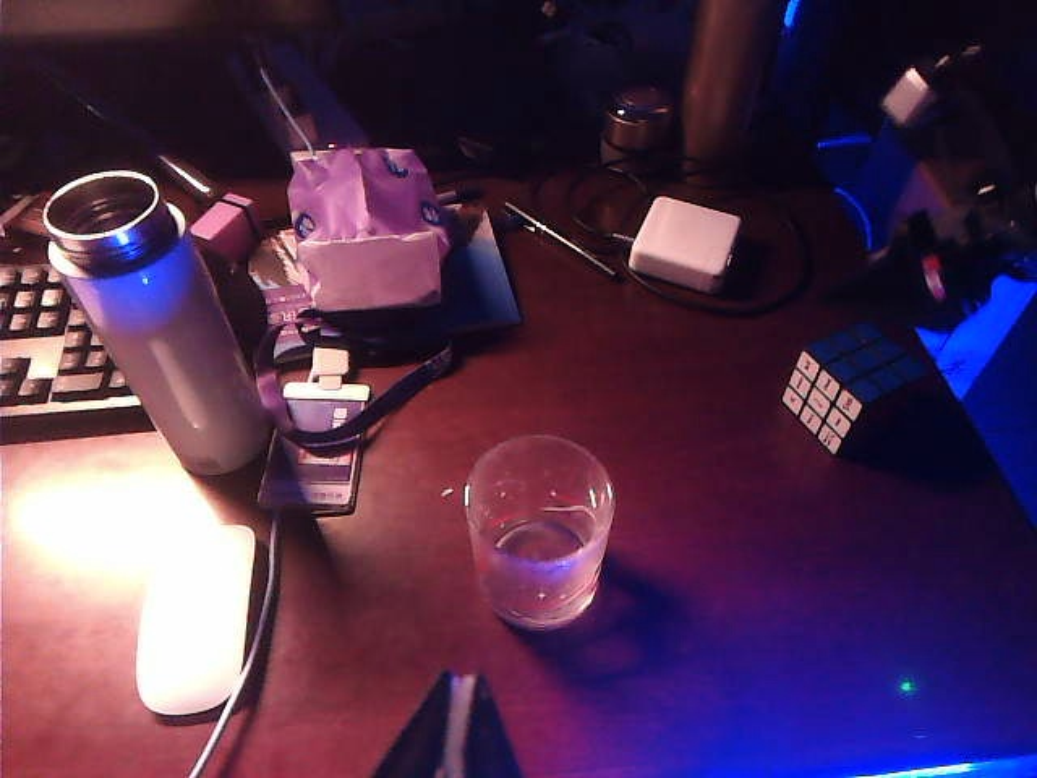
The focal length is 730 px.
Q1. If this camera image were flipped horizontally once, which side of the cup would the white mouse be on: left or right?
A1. Right

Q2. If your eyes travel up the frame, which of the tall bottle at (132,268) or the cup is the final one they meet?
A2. The tall bottle

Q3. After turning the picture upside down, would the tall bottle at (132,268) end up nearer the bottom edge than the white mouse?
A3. Yes

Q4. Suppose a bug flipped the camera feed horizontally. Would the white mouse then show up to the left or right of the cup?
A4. Right

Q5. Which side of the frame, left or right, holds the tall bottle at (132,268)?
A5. Left

